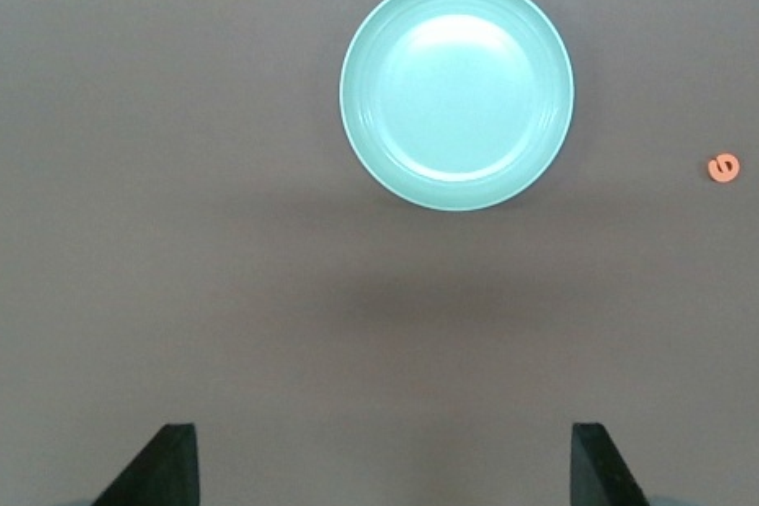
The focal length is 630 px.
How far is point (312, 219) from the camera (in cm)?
58.7
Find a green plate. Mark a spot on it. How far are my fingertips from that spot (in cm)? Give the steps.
Where the fingertips would meet: pixel (386, 437), depth ≈ 16.4 cm
Green plate: pixel (454, 93), depth ≈ 55.4 cm
Ahead = object depth - fingertip depth = 55.4 - 16.4 = 39.0 cm
Right of the fingertips ≈ 3.5 cm
Down from the fingertips ≈ -15.3 cm
Total distance = √(ahead² + right² + down²) = √(39.0² + 3.5² + (-15.3)²) = 42.0 cm
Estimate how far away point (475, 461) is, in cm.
63.0
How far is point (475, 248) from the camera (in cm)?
58.6
